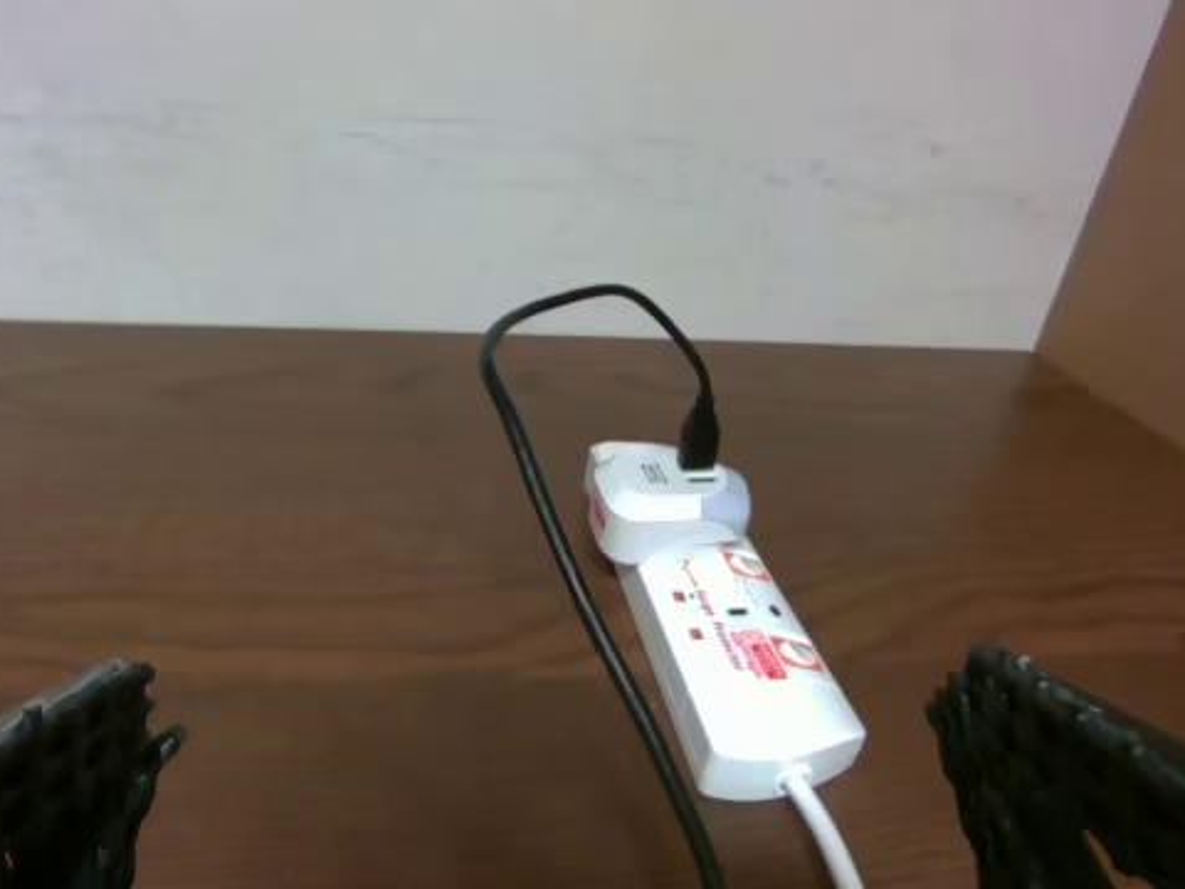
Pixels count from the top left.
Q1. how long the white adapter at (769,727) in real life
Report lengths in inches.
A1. That's around 6.1 in.

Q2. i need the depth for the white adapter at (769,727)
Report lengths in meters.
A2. Around 0.280 m.

